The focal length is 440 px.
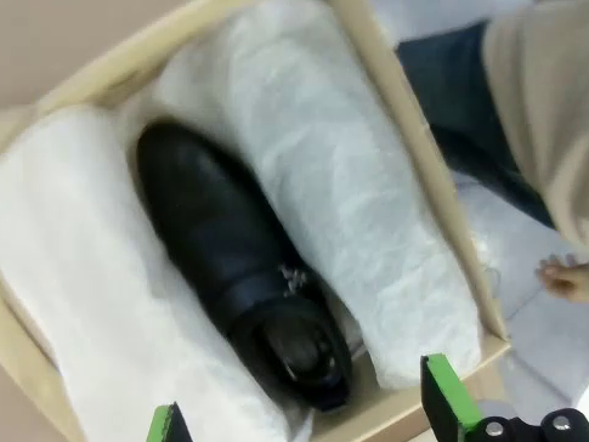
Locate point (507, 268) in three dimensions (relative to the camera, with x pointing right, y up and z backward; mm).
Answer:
(717, -147, -1356)

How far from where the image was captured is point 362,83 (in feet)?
0.988

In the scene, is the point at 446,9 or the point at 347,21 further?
the point at 446,9

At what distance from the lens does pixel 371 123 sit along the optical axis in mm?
300

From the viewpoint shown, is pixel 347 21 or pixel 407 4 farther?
pixel 407 4

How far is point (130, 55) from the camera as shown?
0.836 ft

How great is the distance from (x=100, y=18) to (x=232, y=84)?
153mm

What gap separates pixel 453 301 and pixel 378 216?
94 mm

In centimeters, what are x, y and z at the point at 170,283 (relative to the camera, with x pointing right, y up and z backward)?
(-8.8, -4.4, -30.1)

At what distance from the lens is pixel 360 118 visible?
0.297 meters

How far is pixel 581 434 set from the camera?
0.077m

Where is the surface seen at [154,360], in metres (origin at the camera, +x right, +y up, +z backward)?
(-0.105, -0.103, -0.305)

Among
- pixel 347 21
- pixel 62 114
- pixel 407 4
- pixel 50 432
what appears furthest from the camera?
pixel 407 4

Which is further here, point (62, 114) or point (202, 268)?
point (202, 268)

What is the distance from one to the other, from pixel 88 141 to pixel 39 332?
0.239m

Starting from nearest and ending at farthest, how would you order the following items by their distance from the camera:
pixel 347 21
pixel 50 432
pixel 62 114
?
pixel 62 114 < pixel 347 21 < pixel 50 432

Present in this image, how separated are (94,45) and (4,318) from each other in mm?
275

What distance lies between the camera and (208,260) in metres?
0.310

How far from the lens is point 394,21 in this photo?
3.909 ft

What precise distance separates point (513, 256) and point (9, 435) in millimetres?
1438

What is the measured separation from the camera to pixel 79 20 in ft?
1.060

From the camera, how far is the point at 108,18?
32.7cm
